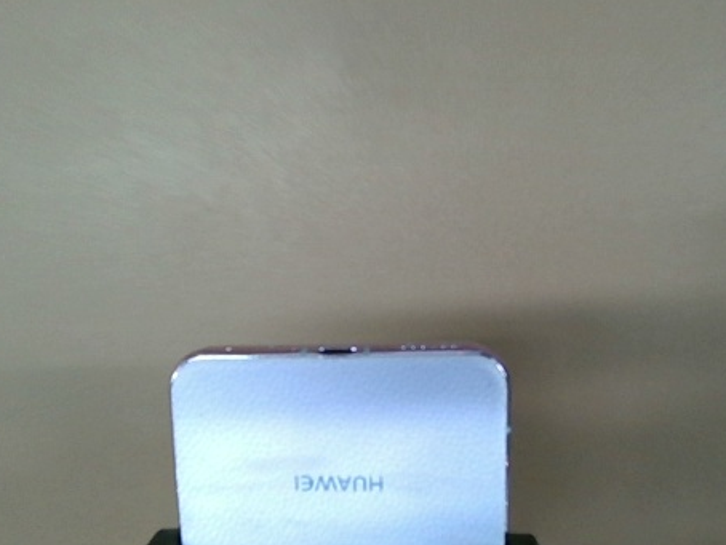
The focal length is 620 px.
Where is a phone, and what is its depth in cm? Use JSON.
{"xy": [341, 472], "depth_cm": 13.9}
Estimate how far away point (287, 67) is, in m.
0.246
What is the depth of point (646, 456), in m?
0.277
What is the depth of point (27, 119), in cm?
24.6
